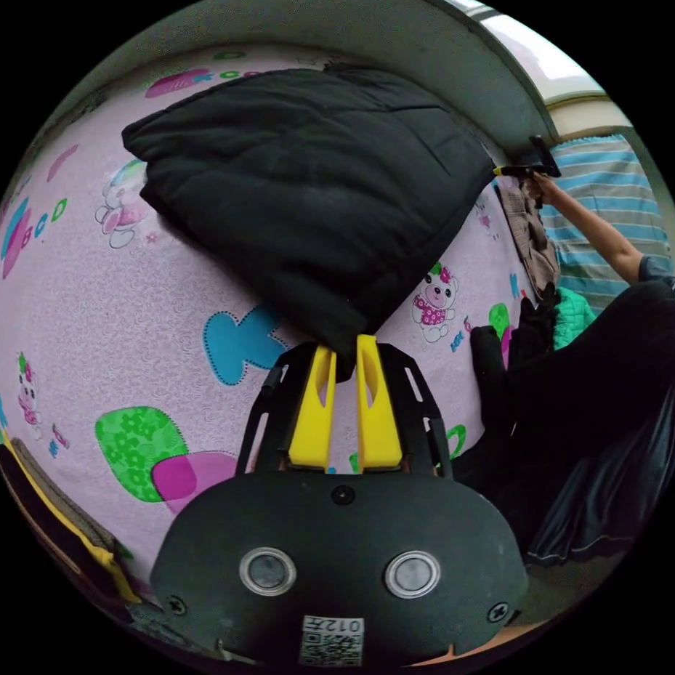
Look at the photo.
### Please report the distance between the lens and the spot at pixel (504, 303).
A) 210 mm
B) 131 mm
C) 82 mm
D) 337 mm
D

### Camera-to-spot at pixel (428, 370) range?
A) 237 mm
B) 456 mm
A

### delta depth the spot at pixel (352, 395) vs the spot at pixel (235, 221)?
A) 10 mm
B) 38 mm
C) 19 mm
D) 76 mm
D

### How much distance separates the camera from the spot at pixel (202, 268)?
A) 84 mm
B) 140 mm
B

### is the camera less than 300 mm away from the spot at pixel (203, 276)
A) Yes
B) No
A

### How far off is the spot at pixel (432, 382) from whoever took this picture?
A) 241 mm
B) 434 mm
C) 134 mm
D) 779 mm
A

